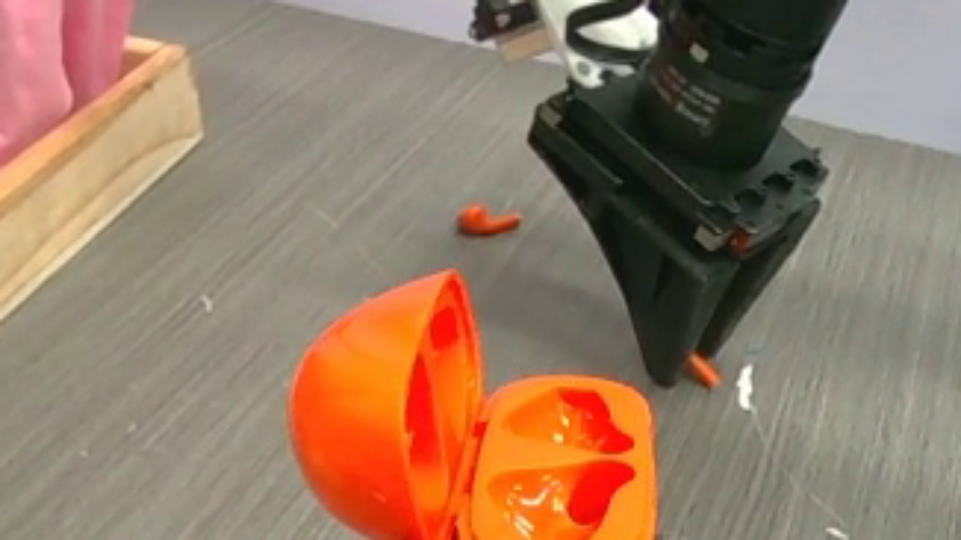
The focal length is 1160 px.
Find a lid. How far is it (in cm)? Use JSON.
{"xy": [390, 385], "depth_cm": 11.2}
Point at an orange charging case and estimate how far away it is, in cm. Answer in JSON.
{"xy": [535, 473], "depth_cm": 12.5}
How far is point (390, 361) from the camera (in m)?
0.114
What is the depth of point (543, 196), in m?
0.622
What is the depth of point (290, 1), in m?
0.856
